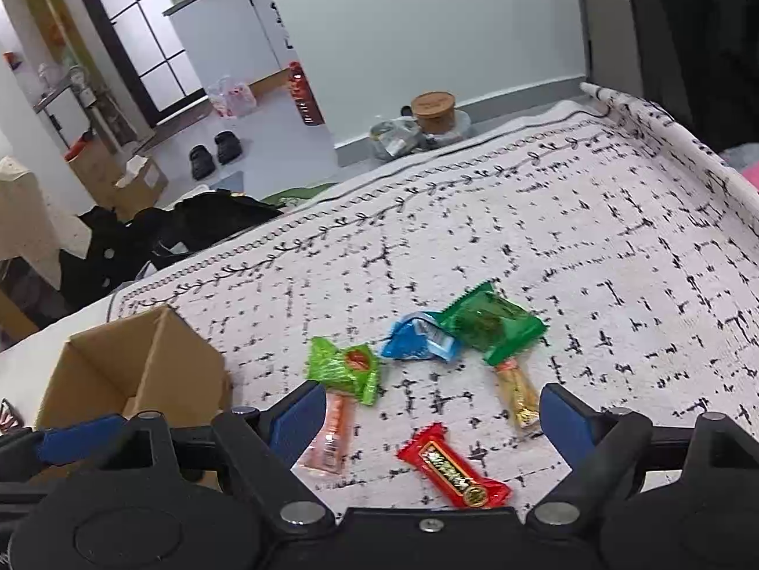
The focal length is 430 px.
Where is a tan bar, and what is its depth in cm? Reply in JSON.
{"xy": [517, 389], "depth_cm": 25.6}
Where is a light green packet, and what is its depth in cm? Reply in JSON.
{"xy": [343, 369], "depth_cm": 28.8}
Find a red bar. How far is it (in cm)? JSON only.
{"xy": [453, 468], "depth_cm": 22.9}
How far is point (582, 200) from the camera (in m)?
0.353
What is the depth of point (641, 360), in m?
0.246
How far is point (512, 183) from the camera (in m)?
0.393
